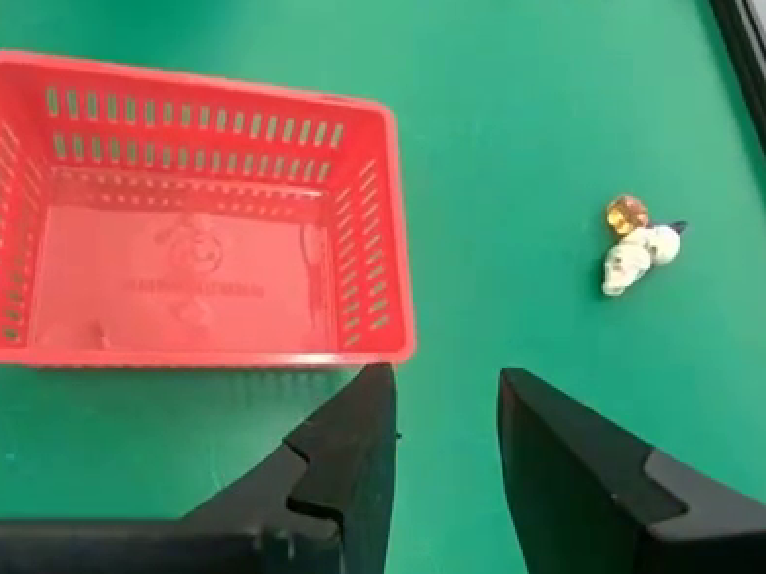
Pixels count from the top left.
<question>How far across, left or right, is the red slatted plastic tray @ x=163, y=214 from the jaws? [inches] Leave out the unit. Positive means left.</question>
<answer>4.4</answer>
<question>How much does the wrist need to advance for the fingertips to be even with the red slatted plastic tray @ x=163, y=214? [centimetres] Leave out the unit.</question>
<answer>17.7</answer>
